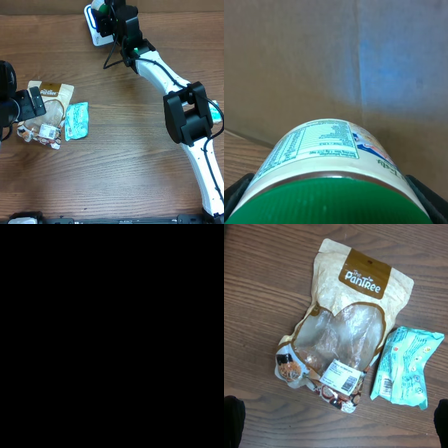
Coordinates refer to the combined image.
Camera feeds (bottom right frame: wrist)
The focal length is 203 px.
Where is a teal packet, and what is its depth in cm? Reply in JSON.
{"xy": [407, 364], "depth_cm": 29.1}
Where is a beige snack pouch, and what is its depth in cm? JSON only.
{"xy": [350, 324], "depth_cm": 27.9}
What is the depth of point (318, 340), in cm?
27.3
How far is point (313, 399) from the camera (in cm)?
30.7
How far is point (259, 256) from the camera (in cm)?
30.3
